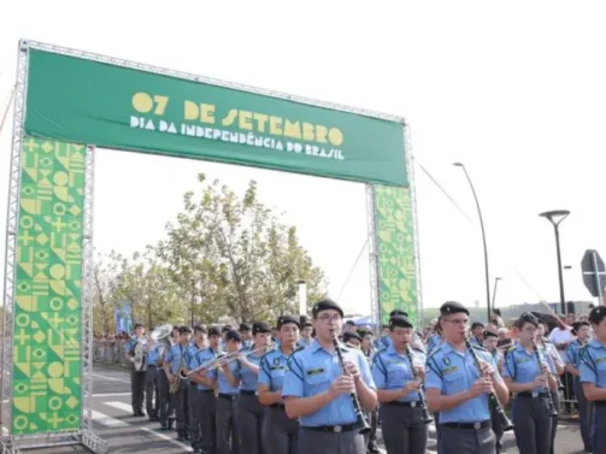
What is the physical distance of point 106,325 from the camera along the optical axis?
54890mm

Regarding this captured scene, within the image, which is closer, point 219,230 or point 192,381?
point 192,381

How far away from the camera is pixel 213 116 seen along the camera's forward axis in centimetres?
1388

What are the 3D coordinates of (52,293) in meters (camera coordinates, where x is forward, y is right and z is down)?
(11.42, -4.49, 1.19)

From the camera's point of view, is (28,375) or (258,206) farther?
(258,206)

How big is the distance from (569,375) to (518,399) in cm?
671

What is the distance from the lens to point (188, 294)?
32821 mm

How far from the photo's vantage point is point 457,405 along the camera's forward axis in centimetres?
568

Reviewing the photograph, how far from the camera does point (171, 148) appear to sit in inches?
521

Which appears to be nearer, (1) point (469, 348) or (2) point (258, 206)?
(1) point (469, 348)

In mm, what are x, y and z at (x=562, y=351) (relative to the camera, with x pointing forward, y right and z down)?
(14385, 5721, 2738)

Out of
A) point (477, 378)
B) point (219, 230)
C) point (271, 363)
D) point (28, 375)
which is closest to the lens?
point (477, 378)

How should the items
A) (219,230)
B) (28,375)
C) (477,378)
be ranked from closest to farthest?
(477,378) → (28,375) → (219,230)

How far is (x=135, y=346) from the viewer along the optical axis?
1631 cm

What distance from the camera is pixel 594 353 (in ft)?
22.7

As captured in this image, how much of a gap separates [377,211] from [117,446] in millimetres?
8266

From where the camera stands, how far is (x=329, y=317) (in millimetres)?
5272

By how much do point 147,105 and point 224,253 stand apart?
59.8 feet

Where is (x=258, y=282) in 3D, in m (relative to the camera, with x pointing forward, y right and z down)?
(31.00, -2.16, 2.67)

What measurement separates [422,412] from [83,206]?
7.53 metres

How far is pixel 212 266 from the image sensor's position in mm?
30560

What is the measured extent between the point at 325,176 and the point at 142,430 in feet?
23.3

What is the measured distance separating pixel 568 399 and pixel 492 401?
31.3ft
